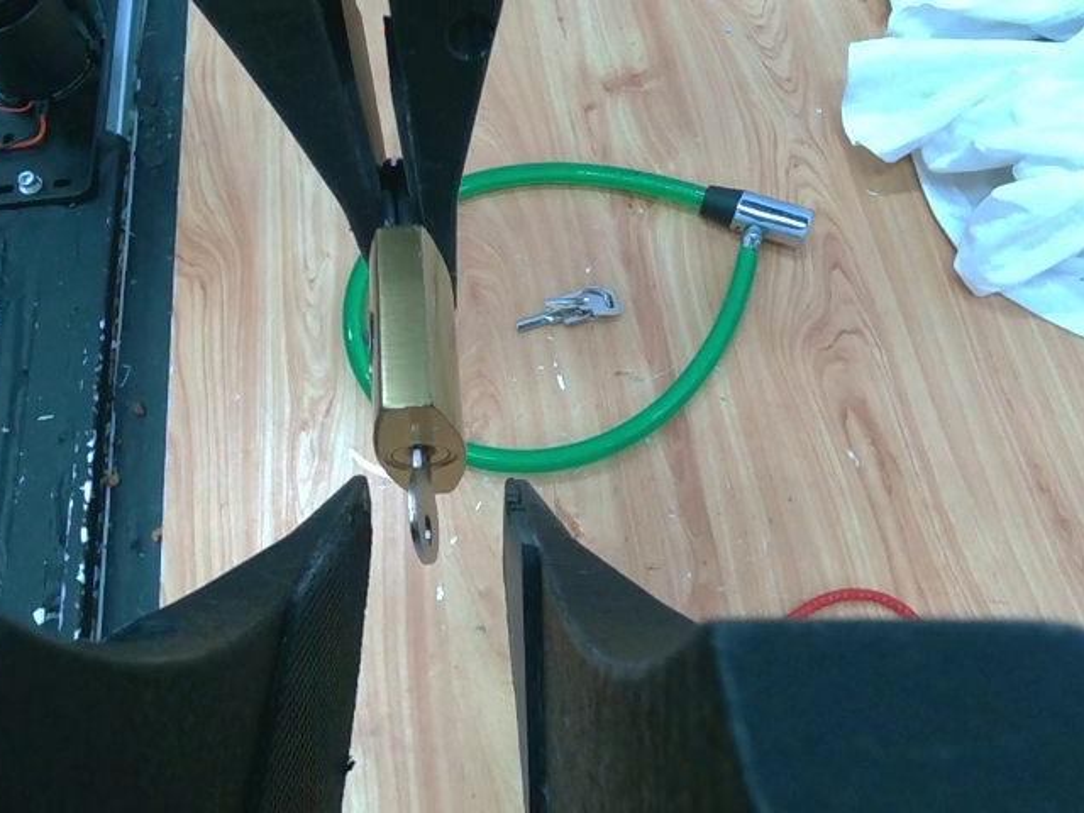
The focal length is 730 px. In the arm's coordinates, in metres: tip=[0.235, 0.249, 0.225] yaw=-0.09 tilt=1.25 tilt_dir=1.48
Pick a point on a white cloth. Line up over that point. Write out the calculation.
White cloth: pixel (1032, 92)
Where the gripper would land: (440, 497)
Offset right in the image ≈ 0.283 m
Offset up in the image ≈ 0.237 m
Image right, in the arm's axes = (cos(yaw), sin(yaw)) = (cos(-0.09), sin(-0.09)) = (0.996, -0.090)
Image up, in the arm's axes = (-sin(yaw), cos(yaw)) = (0.090, 0.996)
Move = offset right · image right + offset up · image up = 0.283 · (0.996, -0.090) + 0.237 · (0.090, 0.996) = (0.303, 0.211) m
Target = tip + move = (0.235, 0.249) + (0.303, 0.211) = (0.538, 0.460) m
Distance to move = √(0.303² + 0.211²) = 0.369 m
Lined up before moving (within 0.02 m)? 0.369 ≥ 0.02, so no
